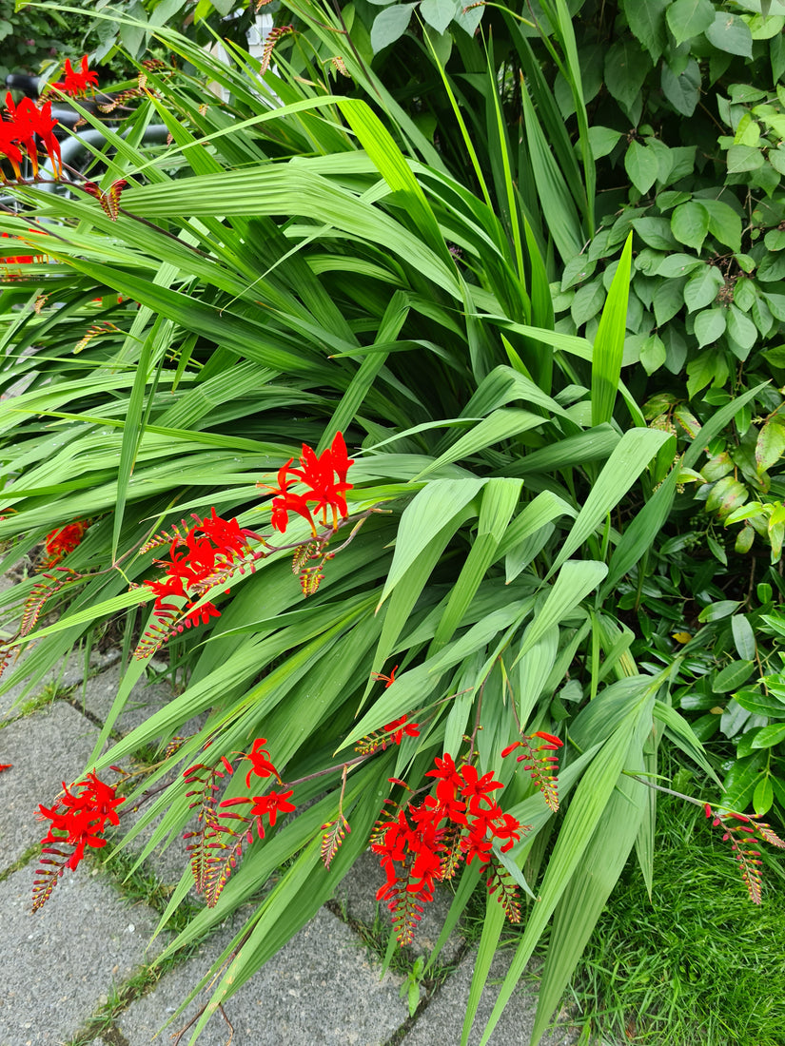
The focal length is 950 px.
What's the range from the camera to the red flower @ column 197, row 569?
3.5 feet.
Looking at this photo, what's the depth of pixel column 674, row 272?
5.1 feet.
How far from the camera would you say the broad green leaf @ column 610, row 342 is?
4.4 feet.
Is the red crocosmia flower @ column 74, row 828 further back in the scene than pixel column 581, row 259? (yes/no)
No.
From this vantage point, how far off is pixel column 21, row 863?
5.5 feet.
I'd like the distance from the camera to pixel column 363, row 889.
5.2 feet.
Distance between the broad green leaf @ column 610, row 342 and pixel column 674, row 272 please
1.0 feet.
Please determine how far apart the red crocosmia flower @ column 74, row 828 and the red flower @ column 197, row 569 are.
1.3 feet.
